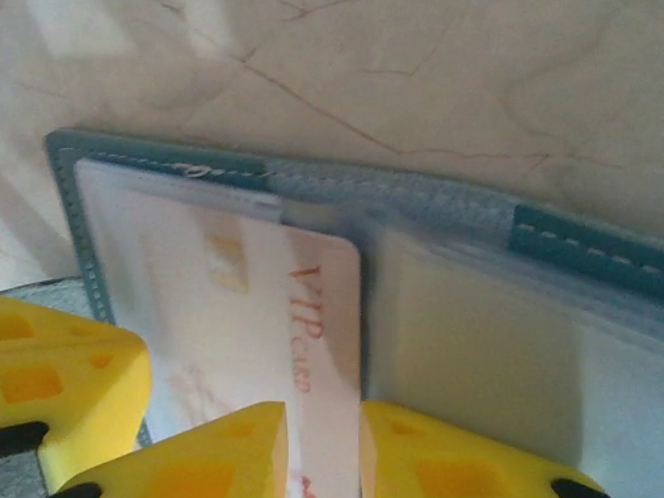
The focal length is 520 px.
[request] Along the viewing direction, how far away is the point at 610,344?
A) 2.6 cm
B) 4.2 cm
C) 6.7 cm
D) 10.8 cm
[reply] C
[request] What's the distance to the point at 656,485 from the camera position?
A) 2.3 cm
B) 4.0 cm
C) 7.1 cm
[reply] C
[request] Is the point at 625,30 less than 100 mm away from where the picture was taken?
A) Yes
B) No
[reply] A
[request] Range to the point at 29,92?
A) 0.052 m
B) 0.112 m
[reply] B
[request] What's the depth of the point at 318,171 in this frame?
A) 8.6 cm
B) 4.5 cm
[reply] A
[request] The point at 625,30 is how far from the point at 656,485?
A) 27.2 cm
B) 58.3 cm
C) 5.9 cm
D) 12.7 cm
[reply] C
